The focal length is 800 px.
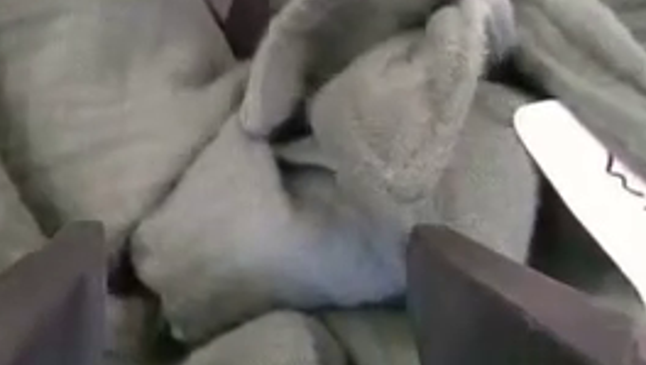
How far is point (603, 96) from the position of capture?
0.508 feet

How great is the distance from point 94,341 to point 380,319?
0.056 meters

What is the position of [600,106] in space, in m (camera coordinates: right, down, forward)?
(0.050, -0.014, 0.154)

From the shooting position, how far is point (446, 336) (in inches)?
3.88

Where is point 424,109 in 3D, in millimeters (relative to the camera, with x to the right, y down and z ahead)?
(16, -12, 133)

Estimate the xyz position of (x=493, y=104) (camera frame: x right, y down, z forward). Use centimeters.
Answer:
(3.0, -1.4, 14.9)

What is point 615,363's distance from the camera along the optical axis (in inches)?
2.89

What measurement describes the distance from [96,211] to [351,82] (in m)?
0.047

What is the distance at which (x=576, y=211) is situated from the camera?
0.147 m

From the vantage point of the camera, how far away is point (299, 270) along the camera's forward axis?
0.129m

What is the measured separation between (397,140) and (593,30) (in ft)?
0.175

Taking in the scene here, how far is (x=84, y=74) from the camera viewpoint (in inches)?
5.29

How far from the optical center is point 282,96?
134 mm

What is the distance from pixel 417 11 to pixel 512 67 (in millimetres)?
25

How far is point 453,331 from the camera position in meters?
0.096

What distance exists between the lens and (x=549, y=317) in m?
0.082
